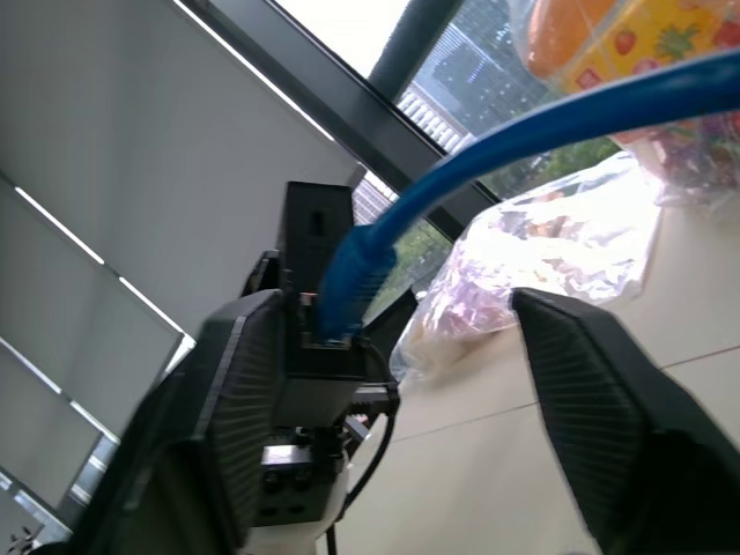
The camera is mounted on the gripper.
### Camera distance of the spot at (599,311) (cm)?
8.0 centimetres

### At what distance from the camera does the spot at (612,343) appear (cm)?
7.0 centimetres

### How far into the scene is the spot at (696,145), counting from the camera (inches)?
12.1 inches

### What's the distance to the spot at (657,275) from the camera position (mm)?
351 millimetres

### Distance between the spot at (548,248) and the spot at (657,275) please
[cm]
11.6 centimetres

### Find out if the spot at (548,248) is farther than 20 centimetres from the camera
Yes

